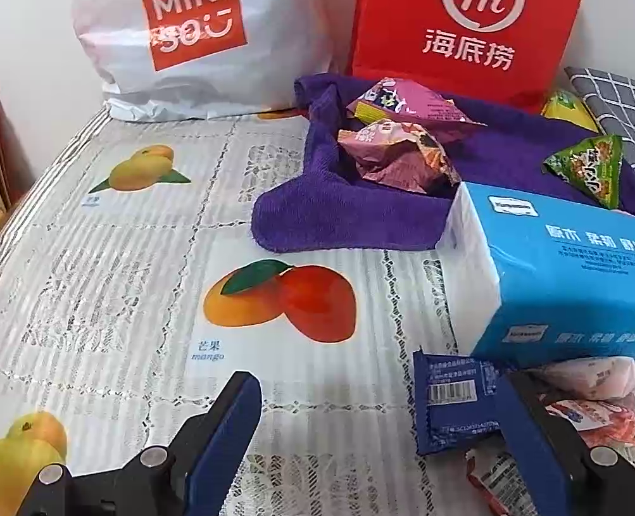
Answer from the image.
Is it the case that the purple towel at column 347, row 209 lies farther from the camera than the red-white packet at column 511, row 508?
yep

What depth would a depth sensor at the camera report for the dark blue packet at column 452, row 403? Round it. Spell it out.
fifteen centimetres

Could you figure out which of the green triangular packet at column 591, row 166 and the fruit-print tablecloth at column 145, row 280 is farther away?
the green triangular packet

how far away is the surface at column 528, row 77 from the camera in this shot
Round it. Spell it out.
thirty-five centimetres

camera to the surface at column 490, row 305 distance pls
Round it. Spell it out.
sixteen centimetres

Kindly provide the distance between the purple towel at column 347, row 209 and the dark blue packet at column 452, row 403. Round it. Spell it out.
twelve centimetres

